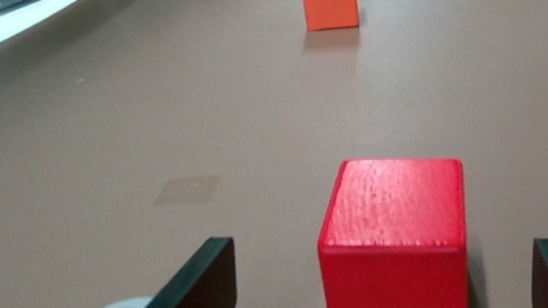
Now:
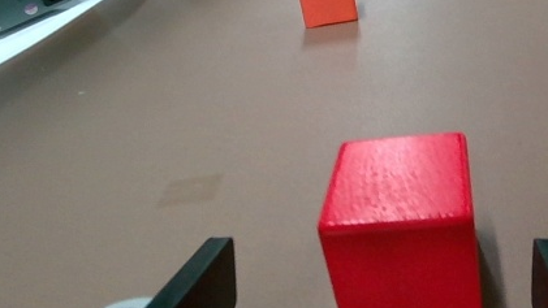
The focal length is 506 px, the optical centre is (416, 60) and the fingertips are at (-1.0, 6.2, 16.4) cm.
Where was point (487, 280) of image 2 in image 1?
[473, 304]
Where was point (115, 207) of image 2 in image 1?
[114, 202]
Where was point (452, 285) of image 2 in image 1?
out of view
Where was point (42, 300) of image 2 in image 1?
[42, 295]
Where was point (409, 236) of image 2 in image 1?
[403, 259]
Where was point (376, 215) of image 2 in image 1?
[374, 237]
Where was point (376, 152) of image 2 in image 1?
[376, 173]
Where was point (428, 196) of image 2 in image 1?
[424, 223]
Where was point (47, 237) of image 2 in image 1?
[46, 229]
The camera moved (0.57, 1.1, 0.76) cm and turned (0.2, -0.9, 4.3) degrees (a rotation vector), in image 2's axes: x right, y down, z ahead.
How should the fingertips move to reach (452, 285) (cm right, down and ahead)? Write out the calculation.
Same point in image 1: out of view, so can't triangulate
Estimated depth ≈ 16.2 cm
Right of the camera = (x − centre x) × depth ÷ focal length = (452 − 416) × 16.2 ÷ 506 = 1.2 cm
Down from the camera = (y − centre y) × depth ÷ focal length = (285 − 60) × 16.2 ÷ 506 = 7.2 cm
Offset = (right, down, depth) − fingertips = (1.2, 7.2, 16.2) − (-1.0, 6.2, 16.4) = (2.2, 1.0, -0.2) cm
Between the fingers? maybe
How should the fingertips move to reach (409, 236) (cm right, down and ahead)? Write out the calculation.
Same point in image 1: (403, 259)
Lens distortion: small
With the camera's turn undone = (403, 259) rotated by (-0.2, 0.9, -4.3) degrees = (426, 261)
Shift in y = 261 − 236 = 25 px
Pixels from centre = 261 − 60 = 201 px
Depth = (focal length × move down − pixels from centre × move ahead) ÷ shift = (506 × 1.1 − 201 × 0.76) ÷ 25 = (556.6 − 152.76) ÷ 25 = 403.84 ÷ 25 = 16.2 cm
Right of the camera = (x − centre x) × depth ÷ focal length = (409 − 416) × 16.2 ÷ 506 = -0.2 cm
Down from the camera = (y − centre y) × depth ÷ focal length = (236 − 60) × 16.2 ÷ 506 = 5.6 cm
Offset = (right, down, depth) − fingertips = (-0.2, 5.6, 16.2) − (-1.0, 6.2, 16.4) = (0.8, -0.6, -0.2) cm
Between the fingers? yes
